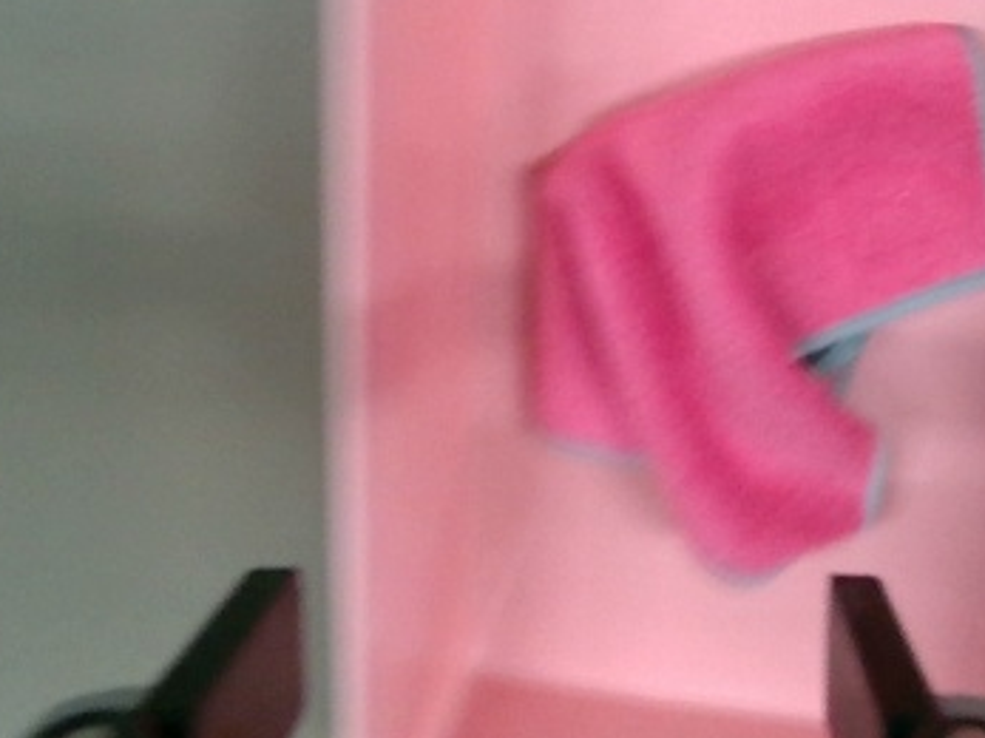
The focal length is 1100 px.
Work out how far left or right the cloth @ (767, 313) is from the claw. In cm, please. A rough figure will do. Not visible? Then just say 'none'. -> 5 cm to the right, more or less.
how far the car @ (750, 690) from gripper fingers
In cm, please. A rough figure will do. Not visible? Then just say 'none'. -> none
From the tips of the fingers, how far forward along the approach axis is the bin @ (398, 387), in cm? A rough figure will do. Not visible? Then just say 'none'. -> I'd say 16 cm.
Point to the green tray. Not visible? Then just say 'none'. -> none
